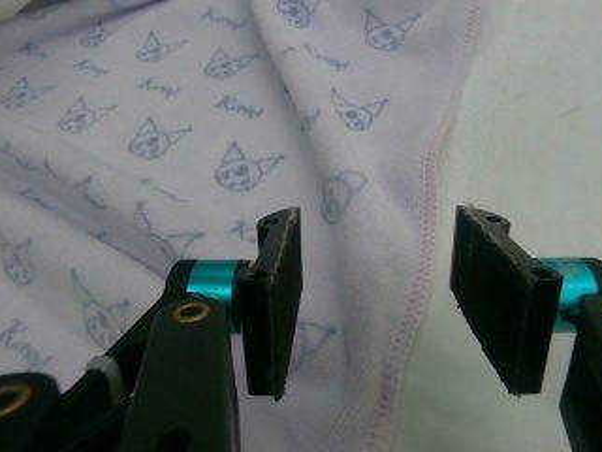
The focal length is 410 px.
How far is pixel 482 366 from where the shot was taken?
0.12 metres

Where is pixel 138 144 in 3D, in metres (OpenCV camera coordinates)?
(-0.075, -0.038, 0.196)

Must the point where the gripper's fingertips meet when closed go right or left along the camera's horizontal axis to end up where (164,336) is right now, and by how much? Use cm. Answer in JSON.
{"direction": "left", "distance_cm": 4.0}

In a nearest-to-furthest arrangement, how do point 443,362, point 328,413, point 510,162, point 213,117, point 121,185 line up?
point 328,413, point 443,362, point 510,162, point 121,185, point 213,117

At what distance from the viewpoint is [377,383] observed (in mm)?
101

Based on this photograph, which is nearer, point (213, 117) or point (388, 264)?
point (388, 264)

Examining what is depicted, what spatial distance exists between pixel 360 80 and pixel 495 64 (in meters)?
0.07

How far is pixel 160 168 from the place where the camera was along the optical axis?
0.18 m

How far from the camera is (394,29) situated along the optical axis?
0.681ft

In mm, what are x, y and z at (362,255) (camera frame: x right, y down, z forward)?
(19, 9, 127)

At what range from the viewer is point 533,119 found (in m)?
0.17

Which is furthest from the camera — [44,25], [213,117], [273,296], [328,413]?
[44,25]

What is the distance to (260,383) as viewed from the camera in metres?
0.07

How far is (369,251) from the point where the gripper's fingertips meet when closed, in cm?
1.7

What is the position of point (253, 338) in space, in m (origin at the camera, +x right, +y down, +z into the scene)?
(-0.009, 0.020, 0.075)

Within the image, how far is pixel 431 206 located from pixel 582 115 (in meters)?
0.09

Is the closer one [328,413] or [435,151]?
[328,413]

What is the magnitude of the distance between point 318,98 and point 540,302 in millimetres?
140

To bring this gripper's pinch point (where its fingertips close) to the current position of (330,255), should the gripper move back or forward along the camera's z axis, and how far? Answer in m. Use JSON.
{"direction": "forward", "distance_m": 0.027}

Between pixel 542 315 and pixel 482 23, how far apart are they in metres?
0.19

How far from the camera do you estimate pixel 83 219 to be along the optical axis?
6.95 inches

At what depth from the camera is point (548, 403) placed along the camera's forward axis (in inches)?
4.34

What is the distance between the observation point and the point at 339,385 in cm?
10.5

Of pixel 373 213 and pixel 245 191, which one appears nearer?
pixel 373 213

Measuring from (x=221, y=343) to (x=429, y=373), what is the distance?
0.08 meters

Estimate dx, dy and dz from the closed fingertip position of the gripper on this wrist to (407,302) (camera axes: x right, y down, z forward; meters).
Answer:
(0.012, 0.016, 0.005)

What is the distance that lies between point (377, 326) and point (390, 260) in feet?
0.08
